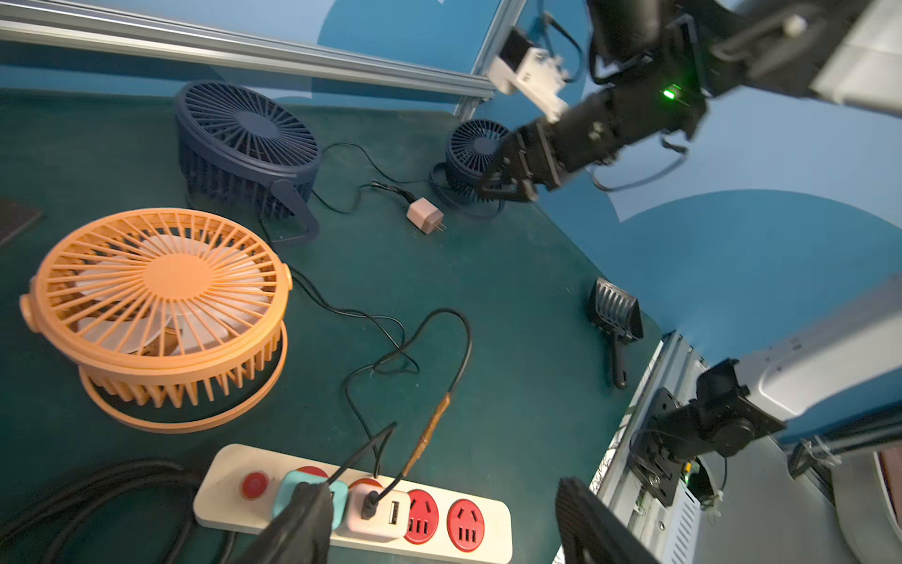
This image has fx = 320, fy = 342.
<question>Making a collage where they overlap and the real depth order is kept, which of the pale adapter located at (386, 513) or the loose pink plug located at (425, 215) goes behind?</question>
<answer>the loose pink plug</answer>
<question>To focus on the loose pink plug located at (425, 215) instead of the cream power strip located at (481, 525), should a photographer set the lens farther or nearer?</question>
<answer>farther</answer>
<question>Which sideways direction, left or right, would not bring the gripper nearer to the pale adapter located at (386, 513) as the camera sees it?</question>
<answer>right</answer>
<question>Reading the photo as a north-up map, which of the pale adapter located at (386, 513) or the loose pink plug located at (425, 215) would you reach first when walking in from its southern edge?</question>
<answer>the pale adapter</answer>
